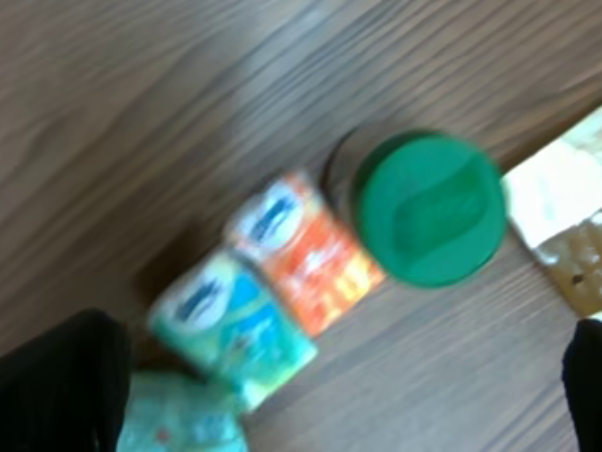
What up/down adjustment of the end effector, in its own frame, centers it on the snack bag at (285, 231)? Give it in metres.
0.087 m down

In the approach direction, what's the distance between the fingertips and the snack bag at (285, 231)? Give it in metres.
0.159 m

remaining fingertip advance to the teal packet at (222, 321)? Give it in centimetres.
13.8 cm

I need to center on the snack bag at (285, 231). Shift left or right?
Left

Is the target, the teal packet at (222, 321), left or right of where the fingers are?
Left

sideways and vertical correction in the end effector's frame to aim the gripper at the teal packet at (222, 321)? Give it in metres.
0.059 m left and 0.127 m down

